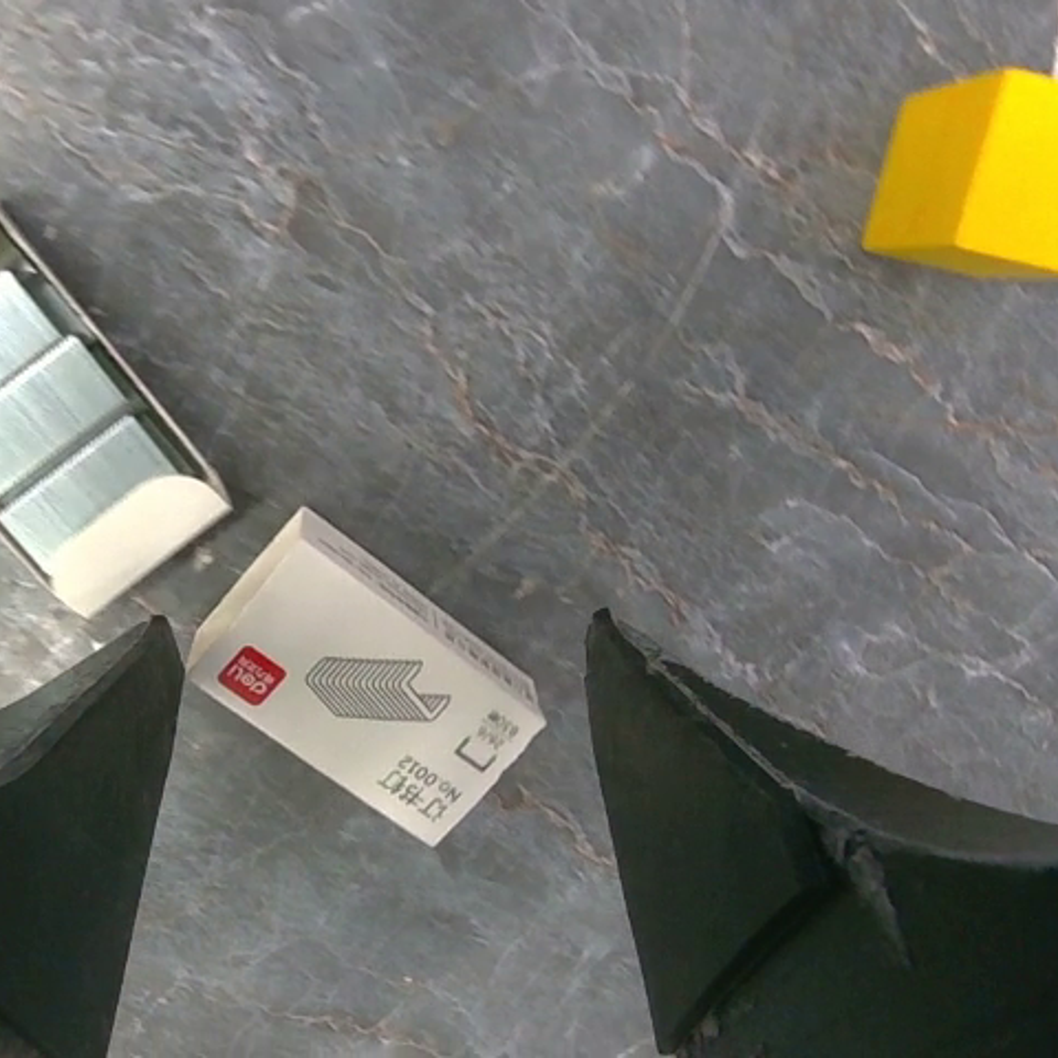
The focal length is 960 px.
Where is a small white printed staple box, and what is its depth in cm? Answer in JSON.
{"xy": [327, 655], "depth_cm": 14.6}
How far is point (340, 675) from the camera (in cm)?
14.7
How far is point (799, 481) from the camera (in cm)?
17.3
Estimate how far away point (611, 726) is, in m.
0.133
